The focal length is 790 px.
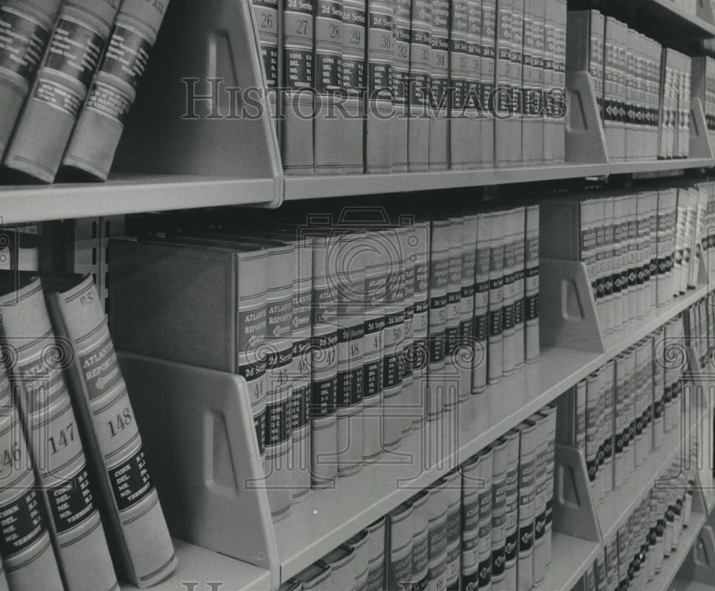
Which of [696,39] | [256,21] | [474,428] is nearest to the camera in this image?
[256,21]

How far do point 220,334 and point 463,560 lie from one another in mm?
658

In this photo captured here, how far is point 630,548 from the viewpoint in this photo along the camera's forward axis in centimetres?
195

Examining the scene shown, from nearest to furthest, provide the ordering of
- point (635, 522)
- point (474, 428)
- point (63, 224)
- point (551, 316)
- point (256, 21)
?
point (256, 21), point (63, 224), point (474, 428), point (551, 316), point (635, 522)

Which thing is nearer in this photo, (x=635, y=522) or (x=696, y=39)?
(x=635, y=522)

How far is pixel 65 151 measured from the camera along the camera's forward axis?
665mm

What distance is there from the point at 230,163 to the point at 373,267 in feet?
0.95

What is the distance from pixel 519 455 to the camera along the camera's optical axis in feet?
4.56

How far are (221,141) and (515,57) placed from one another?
669mm

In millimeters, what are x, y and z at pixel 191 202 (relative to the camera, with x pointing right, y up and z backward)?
(-144, 81, -688)

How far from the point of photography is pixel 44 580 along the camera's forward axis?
26.3 inches

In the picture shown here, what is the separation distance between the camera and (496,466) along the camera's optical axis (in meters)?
1.32

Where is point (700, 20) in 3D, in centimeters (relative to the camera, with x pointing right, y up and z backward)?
(89, 71, -204)

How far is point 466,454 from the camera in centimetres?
113

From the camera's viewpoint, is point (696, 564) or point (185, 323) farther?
point (696, 564)

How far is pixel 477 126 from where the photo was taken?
1206 millimetres

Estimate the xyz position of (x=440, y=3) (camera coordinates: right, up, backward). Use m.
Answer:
(0.12, 0.41, -1.12)

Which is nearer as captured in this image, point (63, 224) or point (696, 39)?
point (63, 224)

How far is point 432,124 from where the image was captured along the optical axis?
110 cm

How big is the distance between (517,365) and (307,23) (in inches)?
32.3

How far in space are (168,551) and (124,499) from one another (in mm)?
84

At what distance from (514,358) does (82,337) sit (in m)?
0.93

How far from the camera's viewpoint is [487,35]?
1224mm
